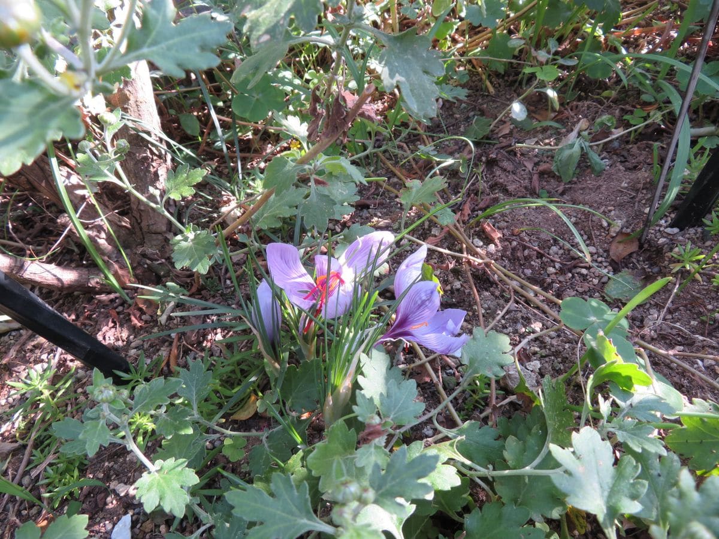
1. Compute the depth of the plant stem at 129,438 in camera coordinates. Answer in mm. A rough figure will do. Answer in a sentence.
Seen from the camera, the plant stem at 129,438 lies at a depth of 262 millimeters.
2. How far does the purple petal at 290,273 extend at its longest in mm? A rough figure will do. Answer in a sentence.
The longest side of the purple petal at 290,273 is approximately 39 millimeters.
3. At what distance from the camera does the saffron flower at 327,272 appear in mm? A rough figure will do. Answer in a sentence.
The saffron flower at 327,272 appears at a camera distance of 293 millimeters.
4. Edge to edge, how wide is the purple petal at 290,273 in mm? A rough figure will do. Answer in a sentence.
The purple petal at 290,273 is roughly 17 millimeters across.
